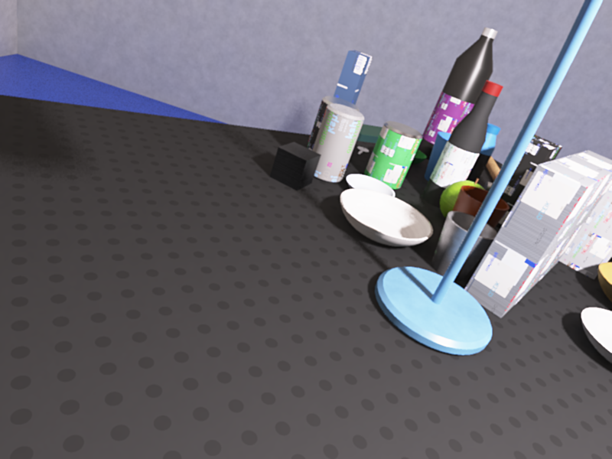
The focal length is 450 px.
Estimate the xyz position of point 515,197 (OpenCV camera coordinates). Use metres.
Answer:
(0.379, -0.058, 0.822)

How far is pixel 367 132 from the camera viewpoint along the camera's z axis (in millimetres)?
2261

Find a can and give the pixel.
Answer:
(336, 141)

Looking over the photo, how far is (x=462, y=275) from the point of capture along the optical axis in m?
0.617

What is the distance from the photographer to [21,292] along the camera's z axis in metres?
0.376

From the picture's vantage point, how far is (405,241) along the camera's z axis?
611 millimetres

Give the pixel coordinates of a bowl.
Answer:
(385, 218)

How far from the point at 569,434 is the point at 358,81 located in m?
0.690

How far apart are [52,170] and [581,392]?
2.160 feet

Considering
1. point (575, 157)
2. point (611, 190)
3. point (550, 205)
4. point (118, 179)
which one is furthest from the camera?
point (611, 190)

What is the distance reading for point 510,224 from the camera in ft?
1.782

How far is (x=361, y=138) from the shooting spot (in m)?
2.224

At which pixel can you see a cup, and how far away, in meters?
[454,241], 0.594 meters

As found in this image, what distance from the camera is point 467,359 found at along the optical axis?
48.1 cm

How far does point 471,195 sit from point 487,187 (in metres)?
0.336

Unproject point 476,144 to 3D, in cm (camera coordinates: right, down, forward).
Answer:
(29.6, -14.7, 78.8)

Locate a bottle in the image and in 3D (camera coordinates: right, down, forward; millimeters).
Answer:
[463,145], at (275, -146, 791)

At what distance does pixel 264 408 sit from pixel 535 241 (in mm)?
371

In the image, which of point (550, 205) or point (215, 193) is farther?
point (215, 193)

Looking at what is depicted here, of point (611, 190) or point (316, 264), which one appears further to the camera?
point (611, 190)

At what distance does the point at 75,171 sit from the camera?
22.29 inches
